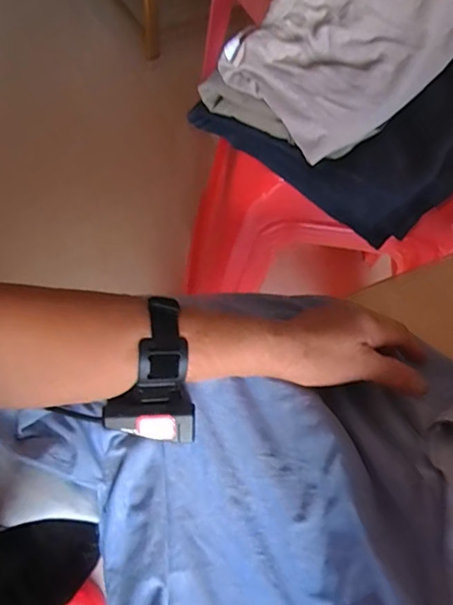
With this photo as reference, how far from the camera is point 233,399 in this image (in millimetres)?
426

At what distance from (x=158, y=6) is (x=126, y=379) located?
4.973ft

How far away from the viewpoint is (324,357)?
1.273 feet

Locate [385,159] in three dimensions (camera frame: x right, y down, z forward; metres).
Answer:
(0.163, -0.147, 0.534)

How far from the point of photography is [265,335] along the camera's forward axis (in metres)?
0.386

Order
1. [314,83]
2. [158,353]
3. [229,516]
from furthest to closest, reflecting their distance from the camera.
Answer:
[314,83] > [229,516] > [158,353]

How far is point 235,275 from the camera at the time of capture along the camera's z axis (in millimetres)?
700

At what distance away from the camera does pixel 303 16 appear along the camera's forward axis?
56.1cm

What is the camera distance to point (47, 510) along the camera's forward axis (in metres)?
0.384

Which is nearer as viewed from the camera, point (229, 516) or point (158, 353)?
point (158, 353)

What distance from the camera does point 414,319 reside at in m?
0.554

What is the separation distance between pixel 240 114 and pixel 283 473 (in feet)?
1.205

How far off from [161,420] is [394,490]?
165 mm

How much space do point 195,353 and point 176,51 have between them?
150.9cm

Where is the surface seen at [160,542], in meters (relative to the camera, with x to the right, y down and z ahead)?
(-0.049, 0.176, 0.374)

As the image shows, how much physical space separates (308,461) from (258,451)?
39 millimetres

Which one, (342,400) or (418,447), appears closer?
(418,447)

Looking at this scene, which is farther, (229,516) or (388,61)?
(388,61)

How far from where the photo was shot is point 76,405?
0.390 meters

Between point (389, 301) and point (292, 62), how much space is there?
0.271 meters

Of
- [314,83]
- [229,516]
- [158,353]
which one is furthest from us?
[314,83]

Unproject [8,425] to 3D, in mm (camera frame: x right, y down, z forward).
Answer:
(-170, 95, 383)

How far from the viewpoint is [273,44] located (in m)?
0.512
